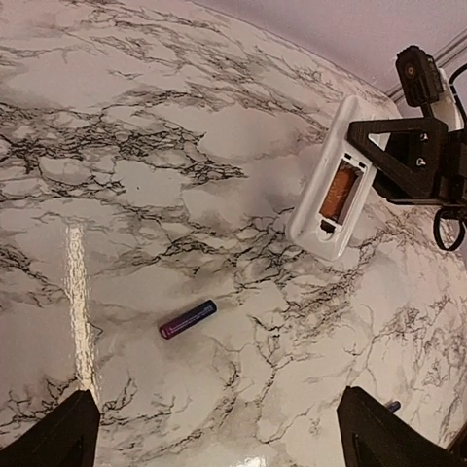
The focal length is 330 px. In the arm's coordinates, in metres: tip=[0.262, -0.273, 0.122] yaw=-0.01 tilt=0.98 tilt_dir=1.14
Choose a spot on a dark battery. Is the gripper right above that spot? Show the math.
Dark battery: pixel (184, 321)
Spot straight below the gripper: (124, 396)
Offset right in the image ≈ 0.036 m
Offset up in the image ≈ 0.051 m
Image right, in the arm's axes = (cos(yaw), sin(yaw)) = (cos(-0.01), sin(-0.01)) = (1.000, -0.010)
Image up, in the arm's axes = (-sin(yaw), cos(yaw)) = (0.010, 1.000)
Move = offset right · image right + offset up · image up = 0.036 · (1.000, -0.010) + 0.051 · (0.010, 1.000) = (0.037, 0.051) m
New position = tip + move = (0.262, -0.273) + (0.037, 0.051) = (0.299, -0.222) m
Length of the move = √(0.037² + 0.051²) = 0.063 m
Lined up (within 0.02 m)? 0.063 ≥ 0.02, so no
